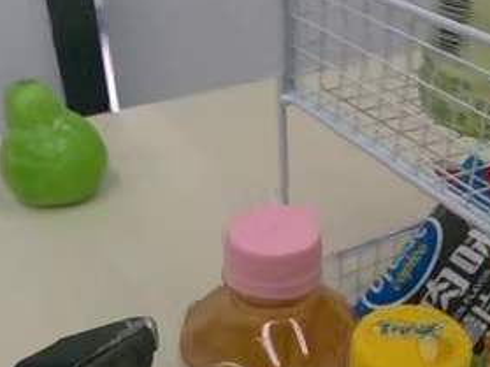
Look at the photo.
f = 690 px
A gripper closing on the green pear-shaped toy at <50, 153> needs an opening of about 7 centimeters.
